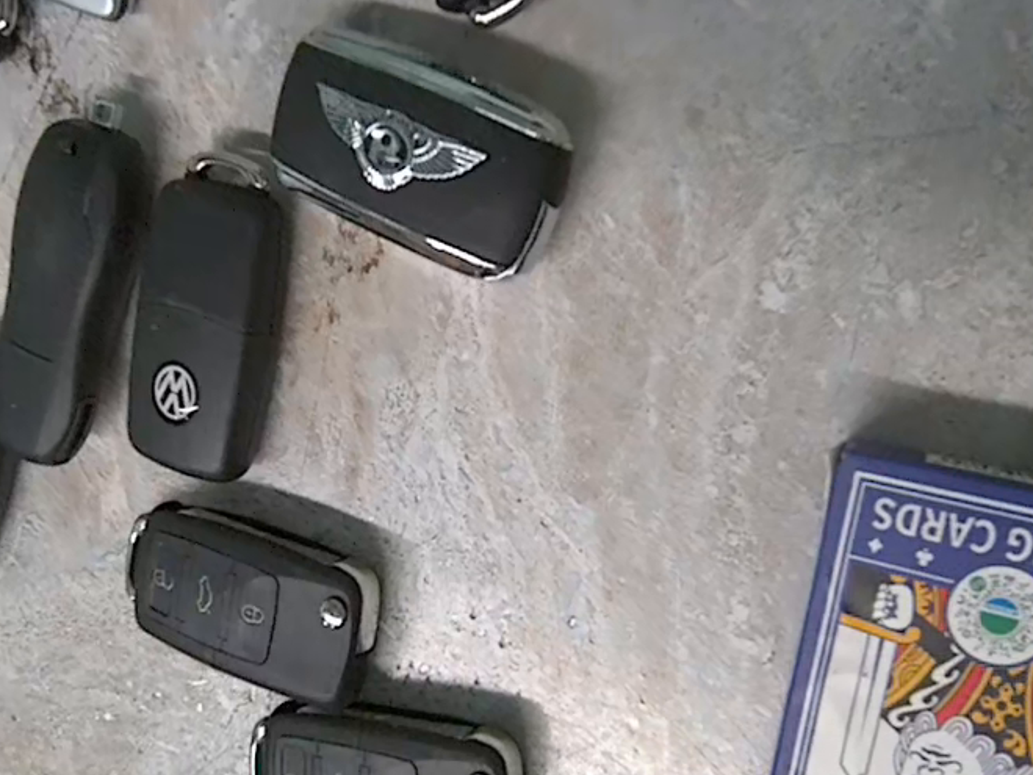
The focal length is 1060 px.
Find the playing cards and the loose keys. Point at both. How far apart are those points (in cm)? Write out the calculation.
Playing cards: pixel (986, 703), depth ≈ 17.7 cm
Loose keys: pixel (210, 324), depth ≈ 23.8 cm
Difference in the image plane ≈ 15.6 cm
Depth difference = 23.8 - 17.7 = 6.1 cm
Total distance = √(difference in the image plane² + depth difference²) = √(15.6² + 6.1²) = 16.8 cm
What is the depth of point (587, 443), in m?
0.220
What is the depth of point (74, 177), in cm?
24.7
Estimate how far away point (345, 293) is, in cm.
24.1
